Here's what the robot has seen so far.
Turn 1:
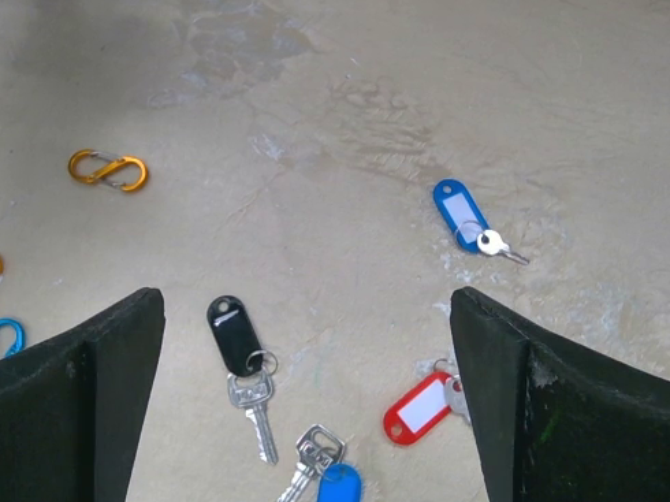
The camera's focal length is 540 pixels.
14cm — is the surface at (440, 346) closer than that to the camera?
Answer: no
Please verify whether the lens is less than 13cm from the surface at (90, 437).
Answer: yes
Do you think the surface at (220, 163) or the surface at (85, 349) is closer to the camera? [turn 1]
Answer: the surface at (85, 349)
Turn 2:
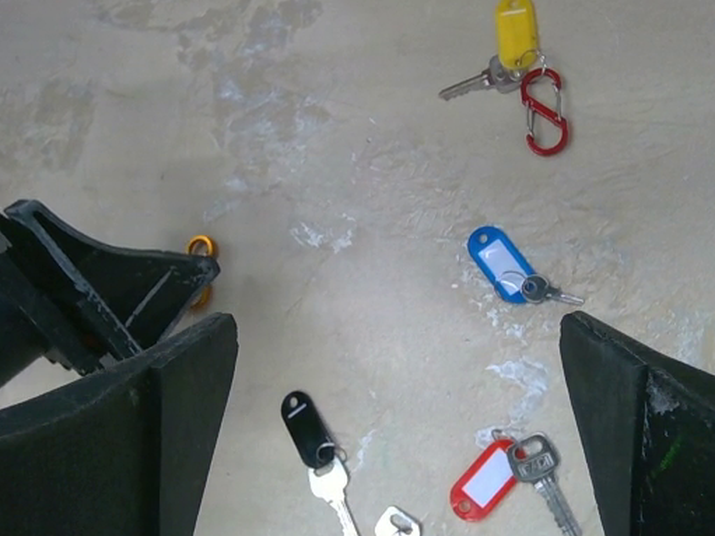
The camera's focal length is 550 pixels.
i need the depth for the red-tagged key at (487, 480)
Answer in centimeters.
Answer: 28.2cm
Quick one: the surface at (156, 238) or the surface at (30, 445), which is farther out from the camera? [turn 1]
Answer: the surface at (156, 238)
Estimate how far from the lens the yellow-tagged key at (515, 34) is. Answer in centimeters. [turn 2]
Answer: 31.4cm
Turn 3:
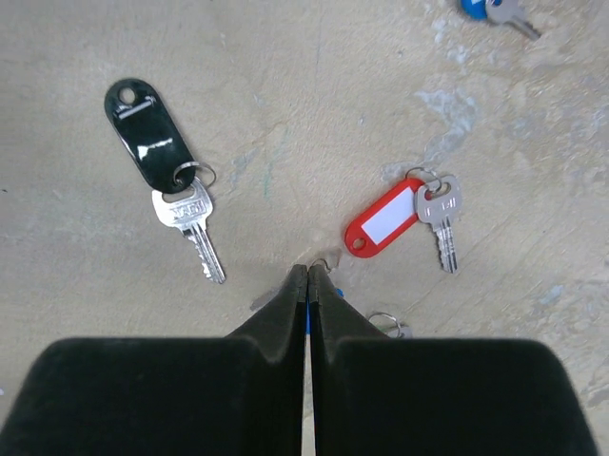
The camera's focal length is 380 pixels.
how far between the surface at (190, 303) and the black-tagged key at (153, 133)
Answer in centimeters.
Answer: 8.2cm
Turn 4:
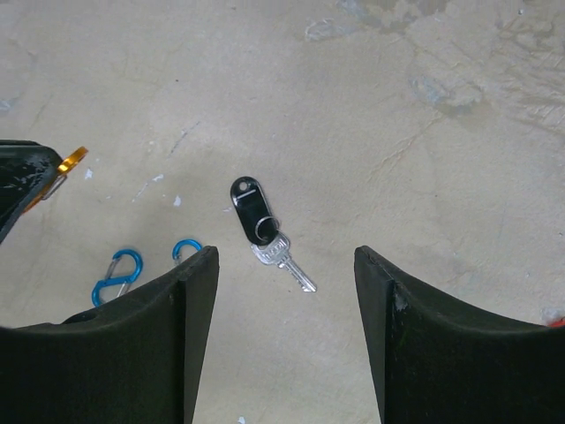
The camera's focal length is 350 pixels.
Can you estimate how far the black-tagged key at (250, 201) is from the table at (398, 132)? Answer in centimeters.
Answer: 10.8cm
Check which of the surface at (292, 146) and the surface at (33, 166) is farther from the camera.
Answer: the surface at (292, 146)
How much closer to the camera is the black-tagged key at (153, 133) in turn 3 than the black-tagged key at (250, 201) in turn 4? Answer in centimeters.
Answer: 8.3cm
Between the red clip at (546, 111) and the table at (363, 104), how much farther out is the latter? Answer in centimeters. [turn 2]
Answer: 5.8cm
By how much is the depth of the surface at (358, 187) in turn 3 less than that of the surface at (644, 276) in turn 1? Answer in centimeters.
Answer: 14.3cm
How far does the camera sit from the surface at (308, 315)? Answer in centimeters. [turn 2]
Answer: 34.8cm
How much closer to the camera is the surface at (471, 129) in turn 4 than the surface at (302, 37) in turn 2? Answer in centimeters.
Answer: 16.6cm
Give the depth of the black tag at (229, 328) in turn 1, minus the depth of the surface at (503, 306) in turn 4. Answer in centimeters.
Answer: 8.2cm
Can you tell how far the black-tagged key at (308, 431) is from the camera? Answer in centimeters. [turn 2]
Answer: 33.2cm
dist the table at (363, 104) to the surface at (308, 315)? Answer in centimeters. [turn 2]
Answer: 14.0cm
